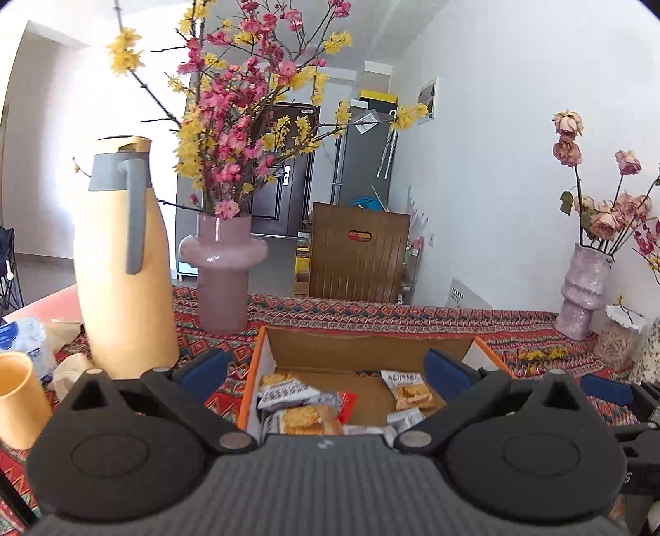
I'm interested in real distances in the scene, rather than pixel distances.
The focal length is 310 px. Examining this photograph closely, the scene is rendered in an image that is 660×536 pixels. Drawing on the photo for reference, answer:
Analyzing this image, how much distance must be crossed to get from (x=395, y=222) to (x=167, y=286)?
100.7cm

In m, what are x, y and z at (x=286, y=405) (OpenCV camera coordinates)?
(-0.041, 0.132, 0.289)

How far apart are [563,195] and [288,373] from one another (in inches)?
27.06

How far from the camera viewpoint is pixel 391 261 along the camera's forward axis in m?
1.251

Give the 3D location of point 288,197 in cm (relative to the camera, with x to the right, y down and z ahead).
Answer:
(-58.2, -120.4, 466.8)

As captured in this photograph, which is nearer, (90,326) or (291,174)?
(90,326)

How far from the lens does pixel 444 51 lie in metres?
1.665

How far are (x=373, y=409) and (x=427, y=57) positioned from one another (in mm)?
2658

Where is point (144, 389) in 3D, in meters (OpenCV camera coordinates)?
(-0.055, 0.035, 0.077)

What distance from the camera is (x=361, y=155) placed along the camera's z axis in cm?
292.4

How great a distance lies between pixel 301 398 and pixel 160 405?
0.781 feet

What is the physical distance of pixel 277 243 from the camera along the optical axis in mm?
4344

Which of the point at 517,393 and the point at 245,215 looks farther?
the point at 245,215

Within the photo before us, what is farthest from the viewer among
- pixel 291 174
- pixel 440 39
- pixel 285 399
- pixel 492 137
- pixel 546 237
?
pixel 291 174

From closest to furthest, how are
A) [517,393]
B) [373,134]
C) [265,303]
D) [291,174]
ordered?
[517,393], [265,303], [373,134], [291,174]

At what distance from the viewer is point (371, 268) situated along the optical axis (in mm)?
1256

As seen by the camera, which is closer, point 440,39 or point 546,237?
point 546,237

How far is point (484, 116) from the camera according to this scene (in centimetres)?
130.1

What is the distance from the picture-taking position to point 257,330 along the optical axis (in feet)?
1.728

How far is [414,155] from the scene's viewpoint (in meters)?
2.344

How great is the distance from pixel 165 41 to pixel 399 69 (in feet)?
8.145

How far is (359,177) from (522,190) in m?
2.104

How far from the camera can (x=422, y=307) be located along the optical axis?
0.718m
